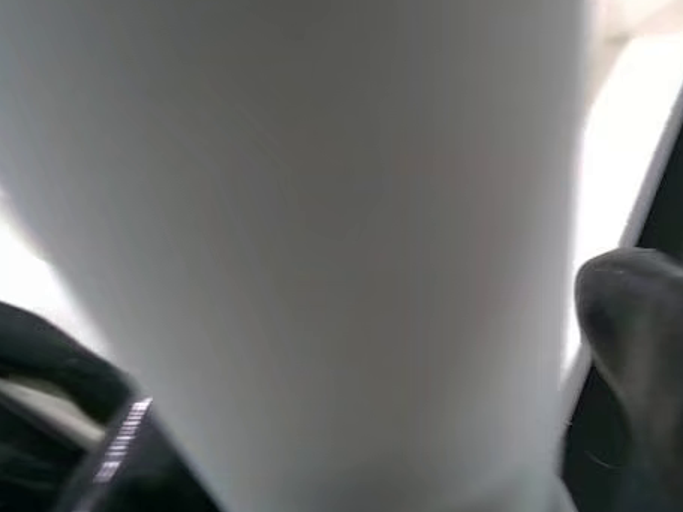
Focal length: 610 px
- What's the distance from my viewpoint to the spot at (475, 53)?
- About 4.2 cm.
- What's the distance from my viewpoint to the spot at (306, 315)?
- About 5.2 cm.
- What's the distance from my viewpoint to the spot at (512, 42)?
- About 4.2 cm.
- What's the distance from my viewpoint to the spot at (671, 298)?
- About 7.1 cm.
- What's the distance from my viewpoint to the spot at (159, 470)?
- About 6.4 cm.
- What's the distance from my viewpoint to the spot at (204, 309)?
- About 5.3 cm.
